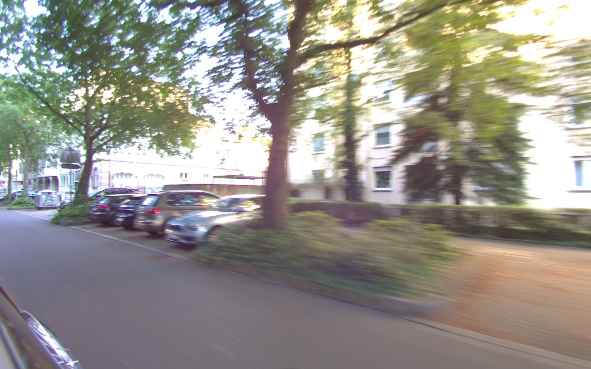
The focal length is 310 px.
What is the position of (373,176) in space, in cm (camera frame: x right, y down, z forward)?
(551, -42, 2041)

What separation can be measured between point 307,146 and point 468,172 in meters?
14.2

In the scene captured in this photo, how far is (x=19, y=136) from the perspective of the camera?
83.2ft

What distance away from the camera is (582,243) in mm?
7695

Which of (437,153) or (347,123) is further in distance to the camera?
(437,153)

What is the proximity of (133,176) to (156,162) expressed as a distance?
2.91 m

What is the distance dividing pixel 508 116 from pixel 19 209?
33659mm

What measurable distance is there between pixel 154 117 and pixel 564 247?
13292 mm

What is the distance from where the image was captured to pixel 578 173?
558 inches

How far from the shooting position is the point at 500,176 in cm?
1202

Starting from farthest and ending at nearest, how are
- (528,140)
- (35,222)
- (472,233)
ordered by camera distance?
(35,222), (528,140), (472,233)

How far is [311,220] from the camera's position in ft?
29.2

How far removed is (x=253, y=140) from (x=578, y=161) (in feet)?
49.0

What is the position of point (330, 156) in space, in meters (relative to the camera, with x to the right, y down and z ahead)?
(1.85, -1.22, 14.44)

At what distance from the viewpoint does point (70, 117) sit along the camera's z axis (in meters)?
17.1

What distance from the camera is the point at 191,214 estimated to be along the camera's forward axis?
883 centimetres

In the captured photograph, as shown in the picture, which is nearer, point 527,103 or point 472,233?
point 472,233

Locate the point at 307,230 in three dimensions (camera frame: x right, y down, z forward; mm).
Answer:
(422, 1155, 7787)

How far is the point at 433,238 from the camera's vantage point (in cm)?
680

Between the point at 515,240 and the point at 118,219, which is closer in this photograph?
the point at 515,240

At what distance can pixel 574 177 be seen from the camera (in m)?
14.1

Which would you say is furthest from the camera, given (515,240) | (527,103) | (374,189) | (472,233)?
(374,189)

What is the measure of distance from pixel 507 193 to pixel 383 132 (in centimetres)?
976
